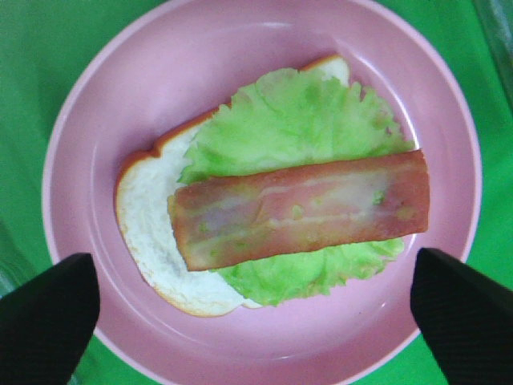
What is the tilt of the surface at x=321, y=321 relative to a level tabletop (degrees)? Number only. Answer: 18
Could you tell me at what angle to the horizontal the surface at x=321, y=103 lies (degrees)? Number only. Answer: 3
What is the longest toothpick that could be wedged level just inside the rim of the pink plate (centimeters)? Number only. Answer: 19.7
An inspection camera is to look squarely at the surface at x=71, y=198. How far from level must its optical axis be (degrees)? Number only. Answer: 35
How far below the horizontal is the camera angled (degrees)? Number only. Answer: 74
